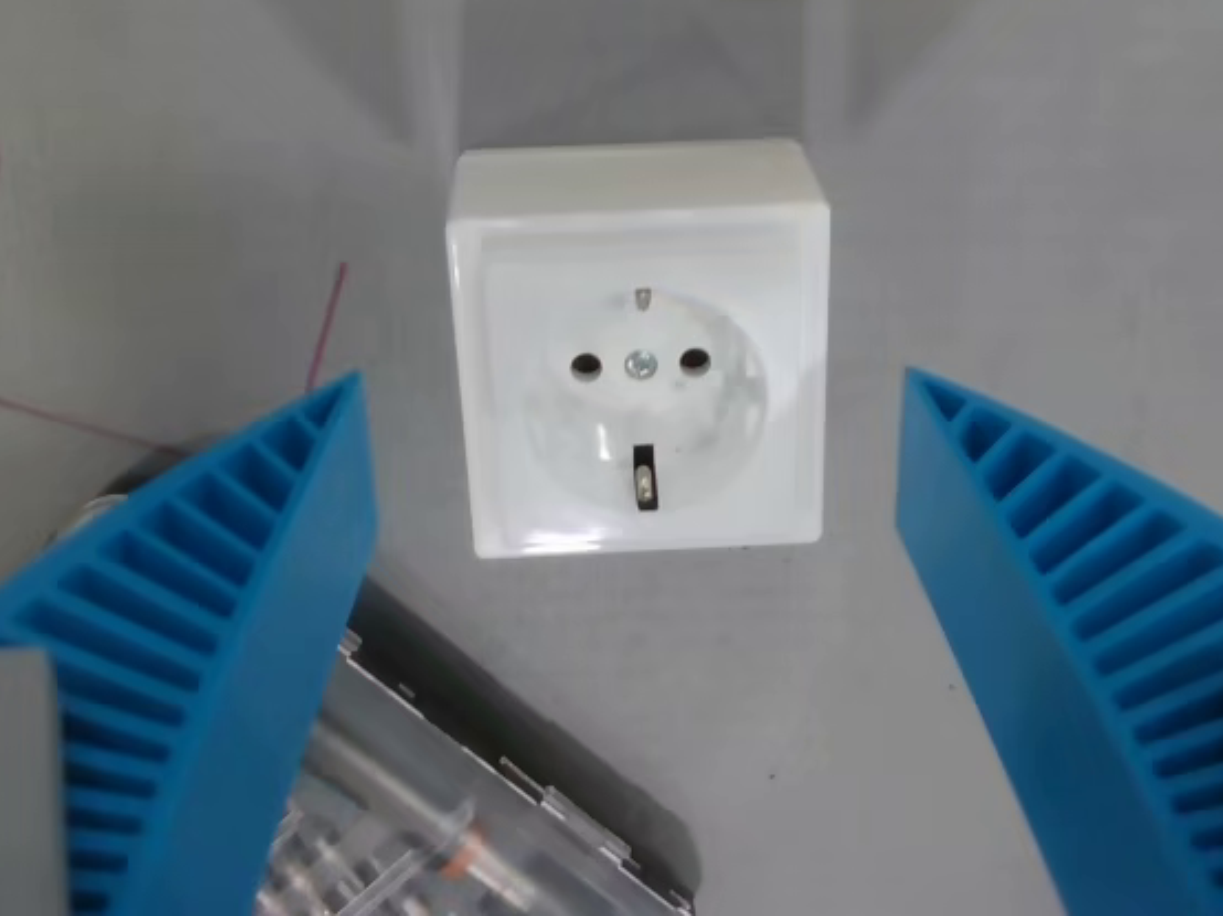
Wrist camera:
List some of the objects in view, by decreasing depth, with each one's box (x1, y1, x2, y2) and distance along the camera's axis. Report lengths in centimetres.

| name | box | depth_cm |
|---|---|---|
| clear plastic box | [256, 656, 691, 916] | 28.7 |
| white power socket | [446, 141, 830, 558] | 22.8 |

